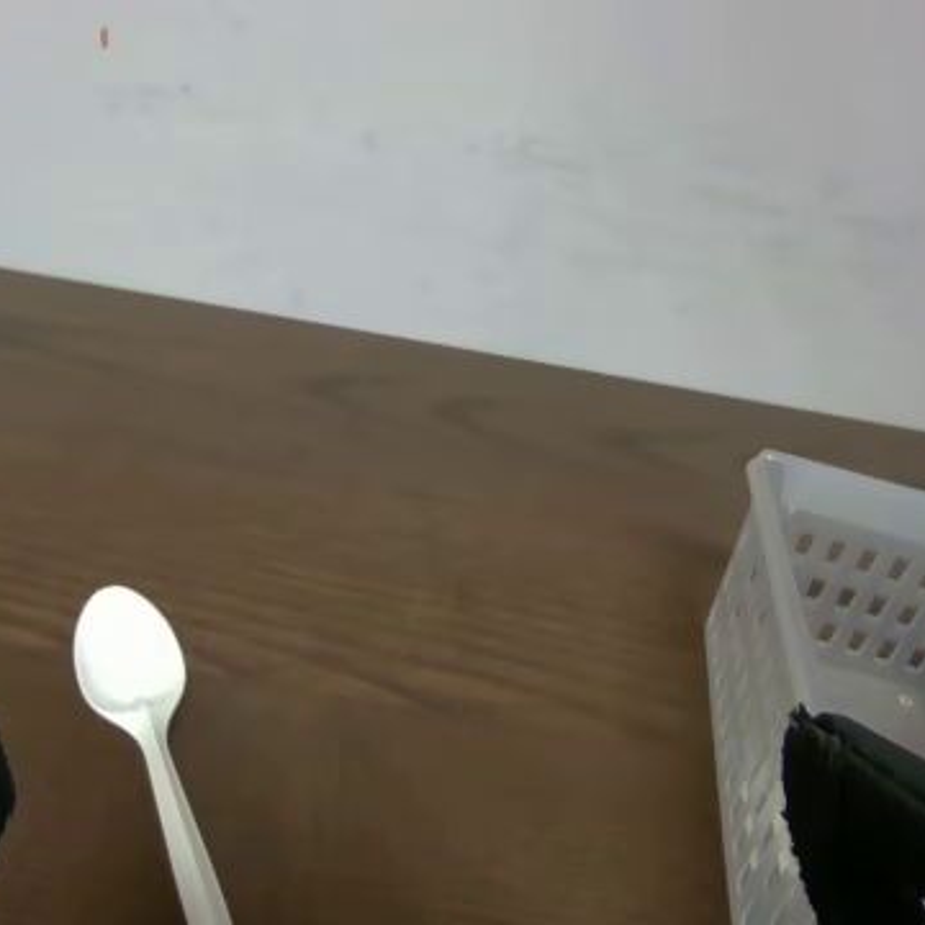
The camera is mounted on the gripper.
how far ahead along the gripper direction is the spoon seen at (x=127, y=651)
17.5 cm

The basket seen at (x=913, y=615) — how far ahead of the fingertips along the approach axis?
23.4 cm

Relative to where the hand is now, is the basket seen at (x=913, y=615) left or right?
Right

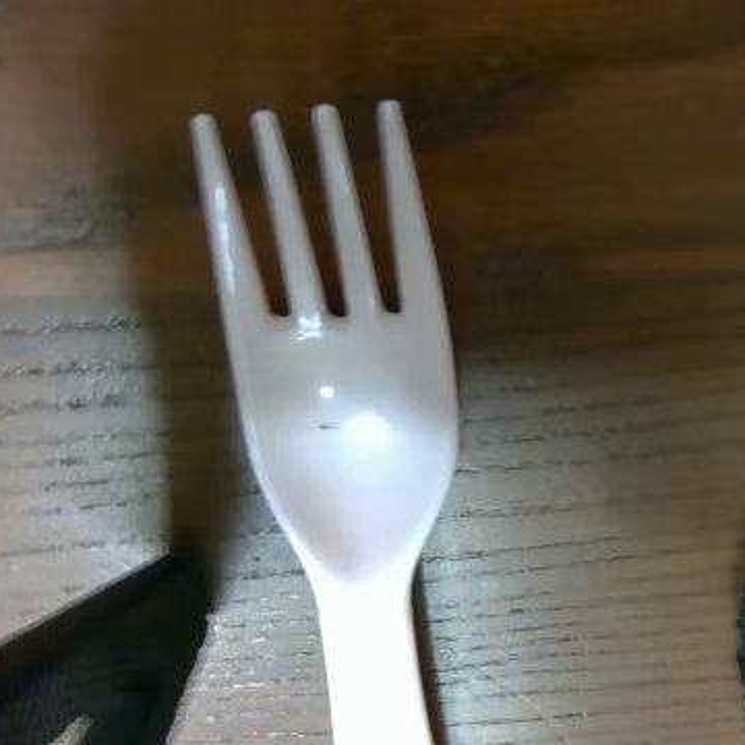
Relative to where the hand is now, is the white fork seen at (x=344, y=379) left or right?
Left

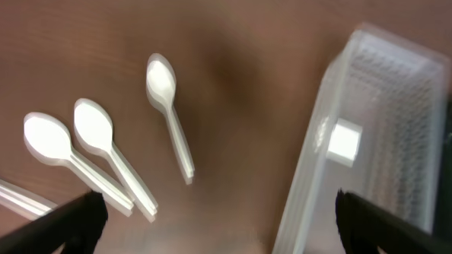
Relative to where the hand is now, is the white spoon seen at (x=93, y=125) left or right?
Left

